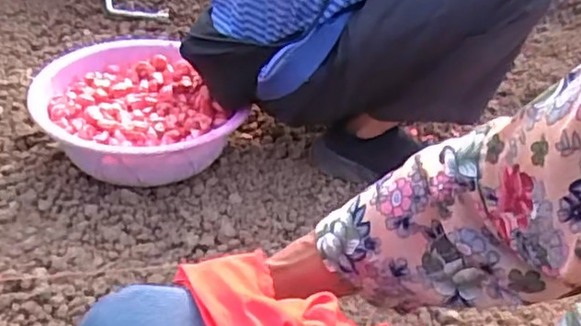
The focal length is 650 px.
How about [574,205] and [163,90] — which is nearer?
[574,205]

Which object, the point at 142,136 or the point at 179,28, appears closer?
the point at 142,136

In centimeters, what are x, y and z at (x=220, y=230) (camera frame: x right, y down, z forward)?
(-11.2, 10.9, 104.8)

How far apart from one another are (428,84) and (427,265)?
1.931ft

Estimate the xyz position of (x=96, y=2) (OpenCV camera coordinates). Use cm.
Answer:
(-49.0, -40.6, 165.3)

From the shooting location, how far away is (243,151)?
123.9cm

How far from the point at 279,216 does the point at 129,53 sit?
456 mm

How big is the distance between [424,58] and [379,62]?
0.218 feet

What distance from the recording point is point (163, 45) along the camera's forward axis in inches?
51.40

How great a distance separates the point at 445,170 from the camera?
1.359ft

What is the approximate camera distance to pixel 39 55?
1.500m

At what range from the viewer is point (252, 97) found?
1.091 metres

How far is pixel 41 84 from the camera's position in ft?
3.872

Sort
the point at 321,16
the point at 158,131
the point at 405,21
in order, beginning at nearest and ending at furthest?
1. the point at 405,21
2. the point at 321,16
3. the point at 158,131

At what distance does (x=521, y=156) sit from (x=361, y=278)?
161 mm

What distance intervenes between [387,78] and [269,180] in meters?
0.313

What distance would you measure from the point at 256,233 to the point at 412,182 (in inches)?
25.33

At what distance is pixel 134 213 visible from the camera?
3.516 ft

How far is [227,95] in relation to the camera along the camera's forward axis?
1100 mm

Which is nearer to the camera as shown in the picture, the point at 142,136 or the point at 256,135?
the point at 142,136

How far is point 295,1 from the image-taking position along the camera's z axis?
100.2cm

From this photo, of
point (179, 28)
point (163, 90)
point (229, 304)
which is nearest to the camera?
point (229, 304)

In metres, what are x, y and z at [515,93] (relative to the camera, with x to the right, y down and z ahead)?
(0.521, -0.162, 1.510)
